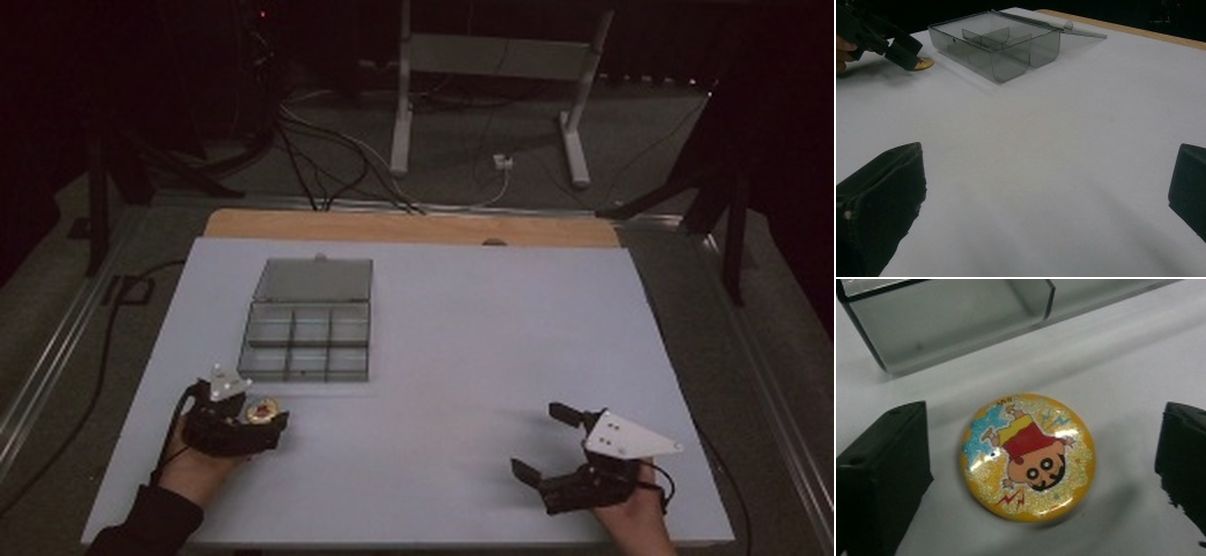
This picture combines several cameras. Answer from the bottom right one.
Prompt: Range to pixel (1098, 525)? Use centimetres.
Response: 10.8

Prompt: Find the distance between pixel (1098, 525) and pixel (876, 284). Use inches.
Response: 5.0

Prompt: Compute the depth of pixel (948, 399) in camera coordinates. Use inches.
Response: 4.8

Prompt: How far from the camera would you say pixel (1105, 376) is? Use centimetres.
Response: 13.0

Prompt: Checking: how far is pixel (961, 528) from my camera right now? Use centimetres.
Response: 10.5

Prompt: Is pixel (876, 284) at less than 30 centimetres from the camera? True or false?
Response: True.

